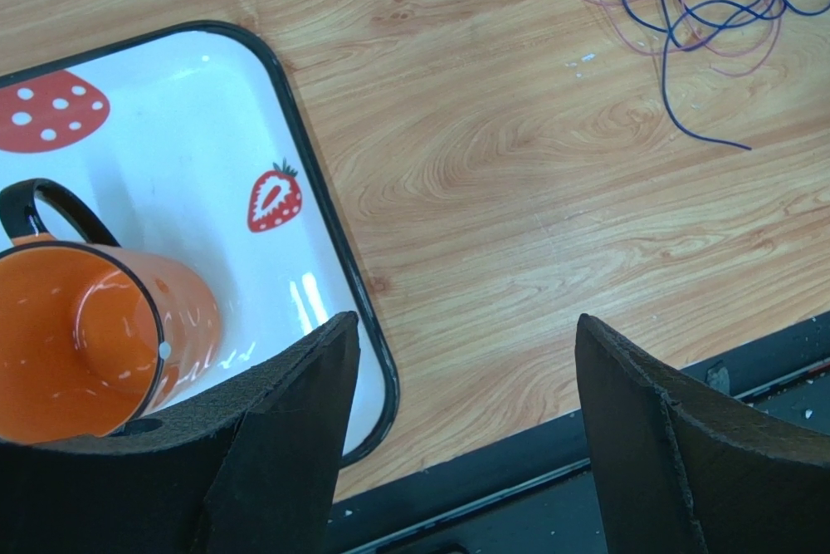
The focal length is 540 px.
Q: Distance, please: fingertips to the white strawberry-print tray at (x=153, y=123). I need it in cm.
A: 26.1 centimeters
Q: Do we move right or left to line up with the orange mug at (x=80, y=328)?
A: left
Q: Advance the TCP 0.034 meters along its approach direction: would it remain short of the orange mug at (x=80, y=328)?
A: yes
